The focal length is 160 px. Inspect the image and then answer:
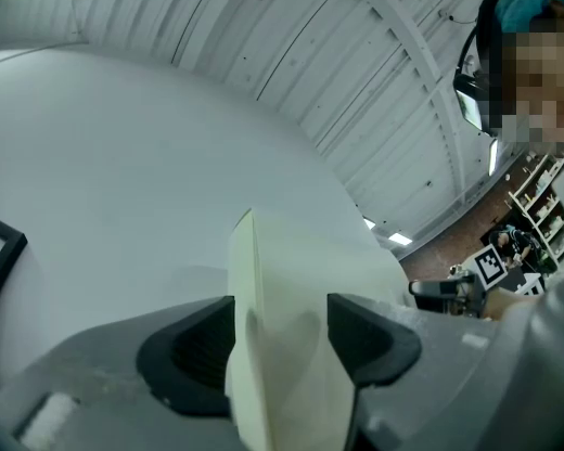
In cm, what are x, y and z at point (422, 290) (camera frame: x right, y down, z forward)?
(22.5, 10.8, 20.9)

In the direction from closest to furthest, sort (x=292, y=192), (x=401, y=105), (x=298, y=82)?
(x=292, y=192) < (x=298, y=82) < (x=401, y=105)

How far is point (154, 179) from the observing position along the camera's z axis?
21.7 cm

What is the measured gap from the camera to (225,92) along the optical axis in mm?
772

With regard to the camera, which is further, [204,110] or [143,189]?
[204,110]

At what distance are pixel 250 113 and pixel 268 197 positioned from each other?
66.2 centimetres

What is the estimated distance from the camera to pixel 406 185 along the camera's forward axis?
2.31m

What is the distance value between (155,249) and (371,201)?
2.82 m

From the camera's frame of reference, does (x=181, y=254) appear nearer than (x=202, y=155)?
Yes

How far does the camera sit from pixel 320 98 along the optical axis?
3.864 ft

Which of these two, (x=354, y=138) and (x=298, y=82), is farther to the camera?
(x=354, y=138)

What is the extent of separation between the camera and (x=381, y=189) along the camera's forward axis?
2.27 meters

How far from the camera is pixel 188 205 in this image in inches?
9.06

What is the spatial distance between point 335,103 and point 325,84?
0.683ft

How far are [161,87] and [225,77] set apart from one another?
31.40 inches

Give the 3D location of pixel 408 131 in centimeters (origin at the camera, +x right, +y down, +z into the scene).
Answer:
(156.4, -112.8, 152.7)

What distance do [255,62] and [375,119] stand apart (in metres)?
1.31

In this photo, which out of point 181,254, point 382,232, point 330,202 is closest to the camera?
point 181,254

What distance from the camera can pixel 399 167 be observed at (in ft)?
6.47

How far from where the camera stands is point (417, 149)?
1742 mm

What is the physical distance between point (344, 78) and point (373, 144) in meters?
0.86

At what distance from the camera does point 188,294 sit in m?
0.16

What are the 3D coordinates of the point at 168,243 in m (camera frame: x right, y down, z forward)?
(-0.142, 0.024, 0.181)
